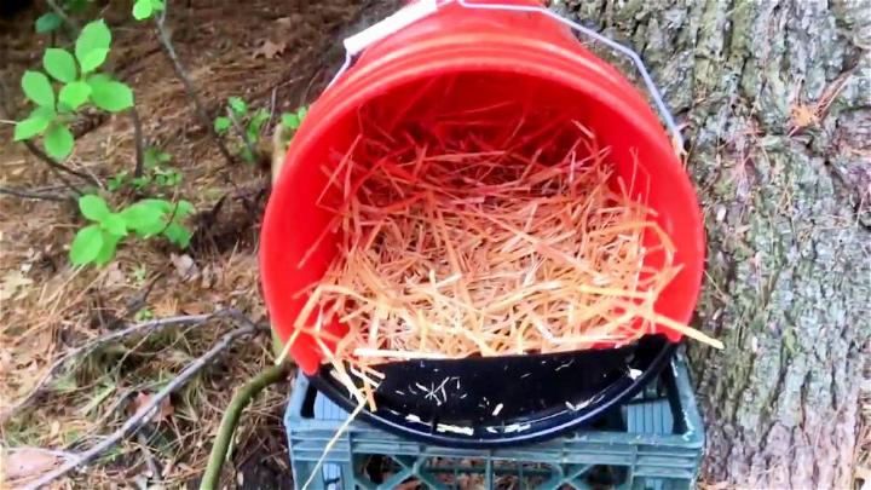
3D distance between the point at (241, 311) and the black plastic lid at (503, 393) (millimetres) = 426
3D distance between the point at (714, 172) and the point at (316, 305) (millimetres) = 319
camera-to-black plastic lid distance (millimetres) = 1012
nearest pick (the point at (617, 284), the point at (241, 311)) = point at (617, 284)
range to the point at (714, 172) (millimetres) = 1108
the point at (316, 305) camera range (millimetres) = 1025
